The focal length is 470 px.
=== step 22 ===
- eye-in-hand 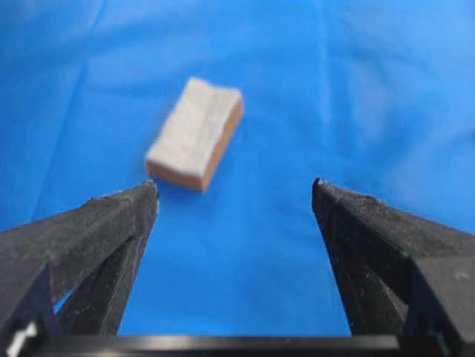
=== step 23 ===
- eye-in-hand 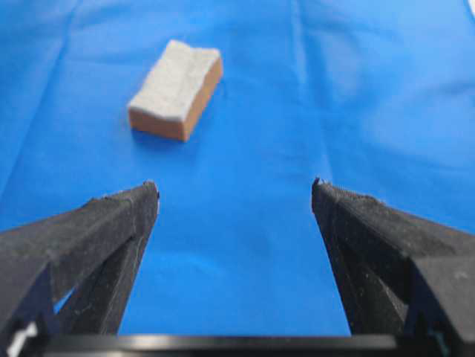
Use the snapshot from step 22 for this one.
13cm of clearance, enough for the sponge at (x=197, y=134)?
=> Yes.
